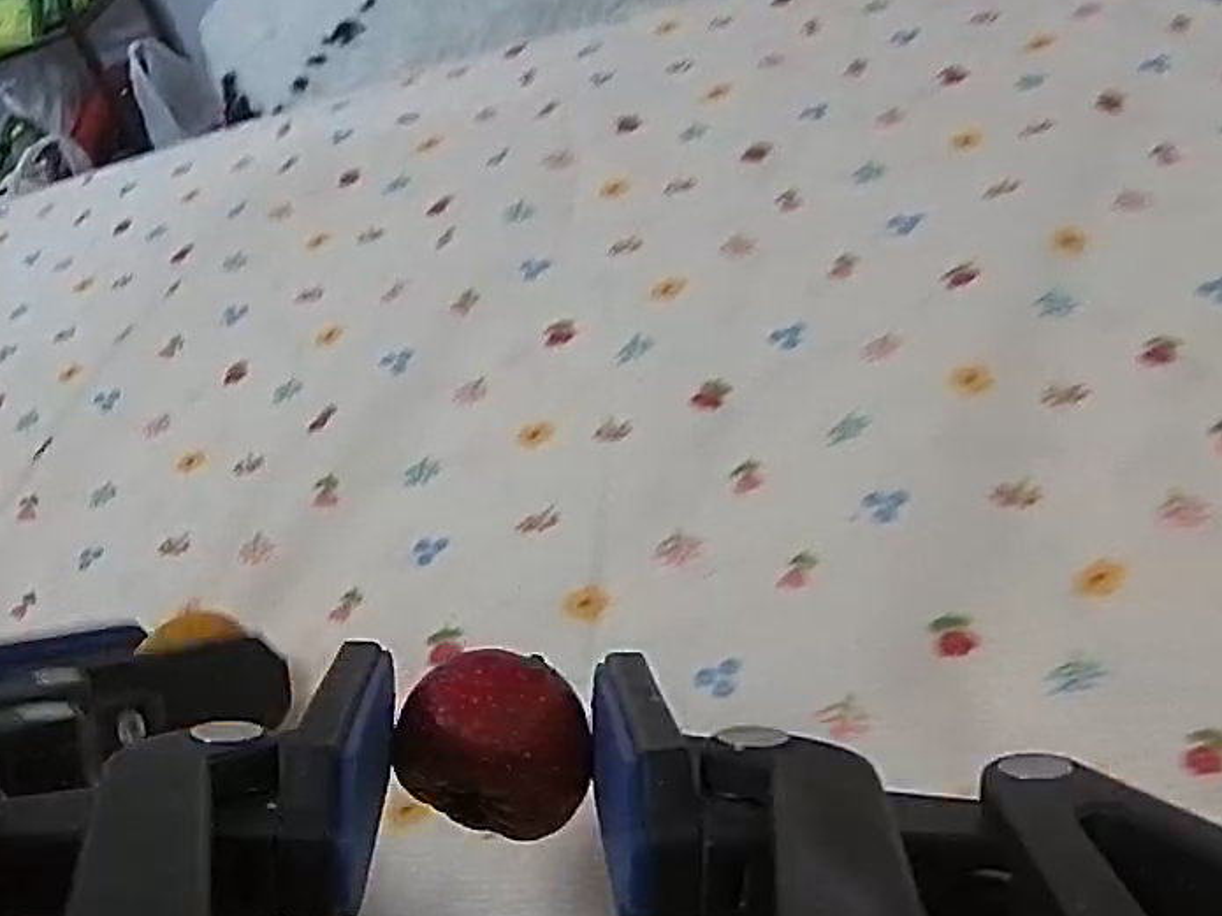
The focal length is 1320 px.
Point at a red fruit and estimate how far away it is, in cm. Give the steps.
Location: (487, 730)
Endpoints: (472, 826), (519, 655)
Span in pixels = sqrt((519 - 472)**2 + (826 - 655)**2) = 177 px
Actual span ~ 1.8 cm
Depth = focal length * actual span / span in pixels = 1320 * 1.8 / 177 = 13.4 cm
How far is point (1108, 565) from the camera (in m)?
0.19
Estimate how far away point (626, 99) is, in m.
0.36
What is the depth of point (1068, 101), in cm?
28.5
